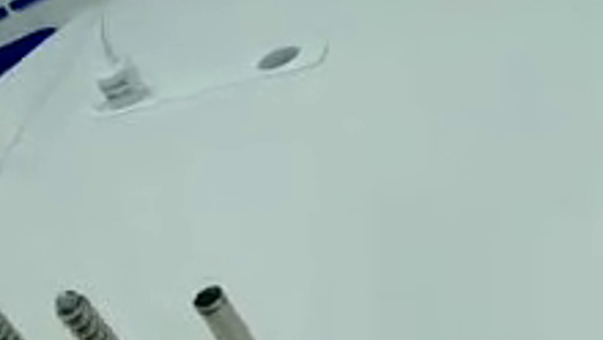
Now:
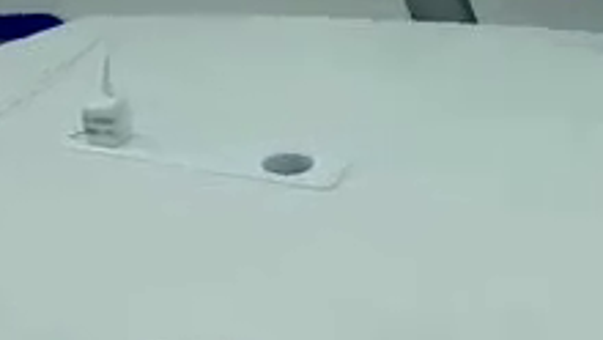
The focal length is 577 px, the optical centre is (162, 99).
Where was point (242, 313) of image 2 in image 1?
[269, 178]
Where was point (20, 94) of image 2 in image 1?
[44, 97]
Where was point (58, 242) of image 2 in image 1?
[114, 187]
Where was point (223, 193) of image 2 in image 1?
[232, 101]
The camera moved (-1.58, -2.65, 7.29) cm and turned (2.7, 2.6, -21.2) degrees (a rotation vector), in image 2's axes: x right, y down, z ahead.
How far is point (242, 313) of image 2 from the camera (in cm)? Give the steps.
In image 1: (269, 178)
Lens distortion: too large to triangulate
Depth: about 28.0 cm
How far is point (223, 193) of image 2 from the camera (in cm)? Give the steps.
In image 1: (232, 101)
Lens distortion: small
Corrected for the turn = (232, 101) rotated by (-2.7, -2.6, 21.2) degrees = (196, 148)
Shift in y = 148 - 193 = -45 px
Pixels from centre = 148 - 99 = 49 px
Depth = (focal length * move down - pixels from centre * move ahead) / shift = (577 * (-2.65) - 49 * 7.29) / (-45) = (-1529.05 - 357.21) / (-45) = -1886.26 / (-45) = 41.9 cm
